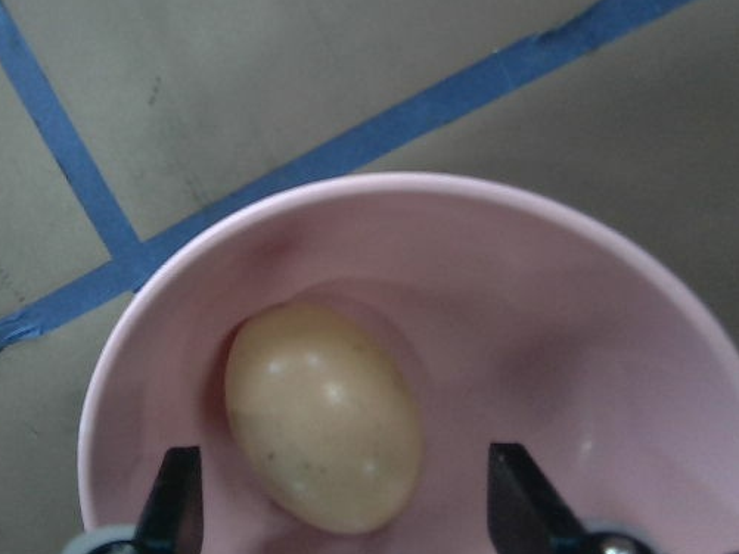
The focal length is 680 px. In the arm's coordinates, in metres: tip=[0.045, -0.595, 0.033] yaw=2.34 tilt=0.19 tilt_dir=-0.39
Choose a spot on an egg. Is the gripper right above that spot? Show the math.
Egg: at (322, 411)
Where the gripper would land: (341, 478)
Error right in the picture: about -0.005 m
Error up in the picture: about 0.017 m
Picture right, in the arm's axes = (cos(yaw), sin(yaw)) = (cos(2.34), sin(2.34)) = (-0.696, 0.718)
Picture up, in the arm's axes = (-sin(yaw), cos(yaw)) = (-0.718, -0.696)
Move = error right * picture right + error up * picture up = -0.005 * (-0.696, 0.718) + 0.017 * (-0.718, -0.696) = (-0.009, -0.015) m
Goal = tip + move = (0.045, -0.595) + (-0.009, -0.015) = (0.036, -0.610) m
Length of the move = sqrt((-0.009)^2 + (-0.015)^2) = 0.017 m
Lined up (within 0.02 m)? 0.017 < 0.02, so yes
